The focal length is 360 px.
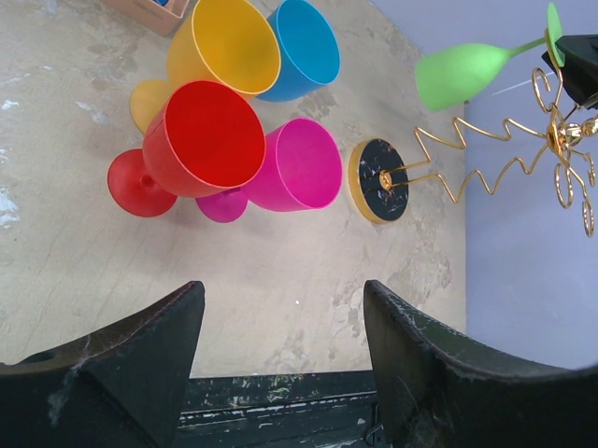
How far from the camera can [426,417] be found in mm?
78

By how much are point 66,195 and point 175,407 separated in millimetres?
306

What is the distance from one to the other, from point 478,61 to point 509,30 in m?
0.425

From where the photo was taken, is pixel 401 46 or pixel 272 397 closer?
pixel 272 397

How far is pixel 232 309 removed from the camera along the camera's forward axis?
0.447 m

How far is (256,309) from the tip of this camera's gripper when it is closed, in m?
0.336

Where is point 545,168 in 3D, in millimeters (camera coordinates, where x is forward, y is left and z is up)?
(831, -559, 136)

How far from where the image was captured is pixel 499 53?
1.537ft

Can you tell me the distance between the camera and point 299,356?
0.511 metres

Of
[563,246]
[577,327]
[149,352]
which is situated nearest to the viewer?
[149,352]

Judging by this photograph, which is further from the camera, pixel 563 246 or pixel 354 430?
pixel 563 246

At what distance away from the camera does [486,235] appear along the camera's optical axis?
0.892 metres

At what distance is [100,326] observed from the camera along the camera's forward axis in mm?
350

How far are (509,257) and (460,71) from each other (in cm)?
53.0

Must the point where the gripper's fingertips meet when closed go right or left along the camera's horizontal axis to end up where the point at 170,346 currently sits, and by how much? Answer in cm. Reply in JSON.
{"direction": "left", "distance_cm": 3.2}

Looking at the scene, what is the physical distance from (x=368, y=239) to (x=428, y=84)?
265mm

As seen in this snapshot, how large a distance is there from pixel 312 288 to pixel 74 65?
0.394 metres

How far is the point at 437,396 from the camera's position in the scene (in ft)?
0.237

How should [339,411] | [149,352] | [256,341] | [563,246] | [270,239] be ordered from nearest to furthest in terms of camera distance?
[149,352] < [256,341] < [270,239] < [339,411] < [563,246]

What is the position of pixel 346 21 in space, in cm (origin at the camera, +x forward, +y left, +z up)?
(66.4, -7.8, 38.0)

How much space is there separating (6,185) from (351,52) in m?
0.571

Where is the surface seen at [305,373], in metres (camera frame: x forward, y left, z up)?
(0.516, -0.002, -0.209)

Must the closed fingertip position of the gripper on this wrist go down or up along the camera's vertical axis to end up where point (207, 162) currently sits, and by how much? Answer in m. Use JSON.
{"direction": "up", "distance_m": 0.083}

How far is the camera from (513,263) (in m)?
0.832

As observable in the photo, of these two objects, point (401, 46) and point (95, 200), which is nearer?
point (95, 200)

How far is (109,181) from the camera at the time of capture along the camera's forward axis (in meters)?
0.367

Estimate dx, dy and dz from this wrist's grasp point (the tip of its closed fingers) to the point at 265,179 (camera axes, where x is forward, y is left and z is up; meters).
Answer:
(0.171, 0.025, 0.066)
